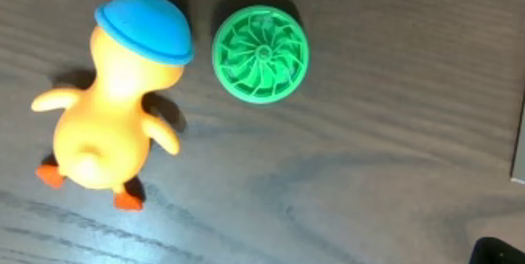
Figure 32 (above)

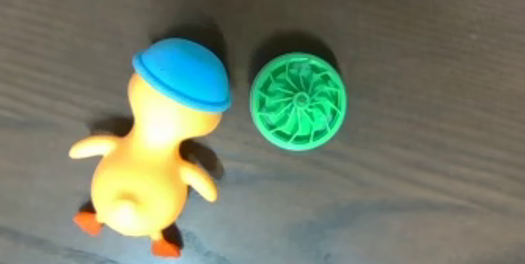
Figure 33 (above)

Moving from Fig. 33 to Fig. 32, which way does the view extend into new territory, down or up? Down.
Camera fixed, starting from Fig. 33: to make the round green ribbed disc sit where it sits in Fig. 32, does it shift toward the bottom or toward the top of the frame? Toward the top.
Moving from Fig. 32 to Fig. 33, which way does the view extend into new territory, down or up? Up.
